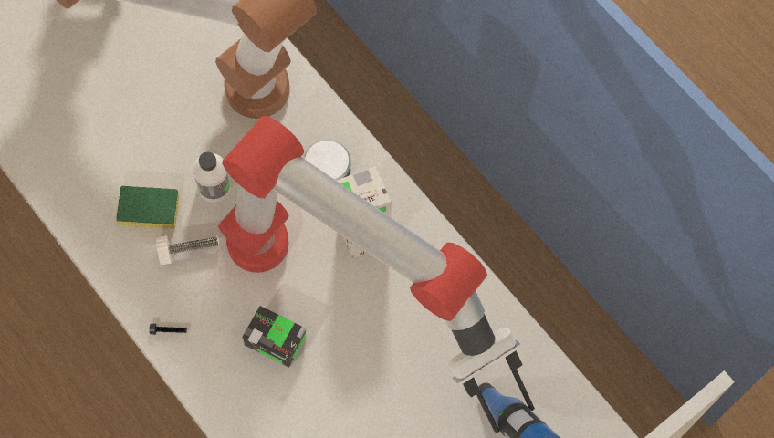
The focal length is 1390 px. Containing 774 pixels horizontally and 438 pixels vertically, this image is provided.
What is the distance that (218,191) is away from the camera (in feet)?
7.92

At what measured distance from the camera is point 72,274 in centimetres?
304.5

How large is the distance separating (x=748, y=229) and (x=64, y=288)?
152.1cm

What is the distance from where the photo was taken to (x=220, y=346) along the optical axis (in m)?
2.36

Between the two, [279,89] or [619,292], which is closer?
[279,89]

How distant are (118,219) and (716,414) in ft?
4.26

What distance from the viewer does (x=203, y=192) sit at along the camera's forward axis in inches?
95.18

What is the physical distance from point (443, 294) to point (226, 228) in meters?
0.43

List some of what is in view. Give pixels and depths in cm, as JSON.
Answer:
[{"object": "sponge", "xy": [148, 207], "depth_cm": 242.0}, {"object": "bottle", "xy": [514, 416], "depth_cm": 218.0}]

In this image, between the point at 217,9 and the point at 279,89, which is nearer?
the point at 217,9

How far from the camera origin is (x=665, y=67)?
2.15 meters

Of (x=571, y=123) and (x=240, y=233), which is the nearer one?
(x=240, y=233)

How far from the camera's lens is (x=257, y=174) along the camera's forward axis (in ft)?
6.41

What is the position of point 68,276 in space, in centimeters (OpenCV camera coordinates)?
(-69.9, 12.7, 304.3)

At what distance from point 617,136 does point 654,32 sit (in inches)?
36.78

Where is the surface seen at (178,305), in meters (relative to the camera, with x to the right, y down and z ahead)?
(-0.359, 0.148, 2.383)

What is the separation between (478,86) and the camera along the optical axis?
9.295ft

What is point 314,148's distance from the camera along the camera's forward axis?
245.7cm
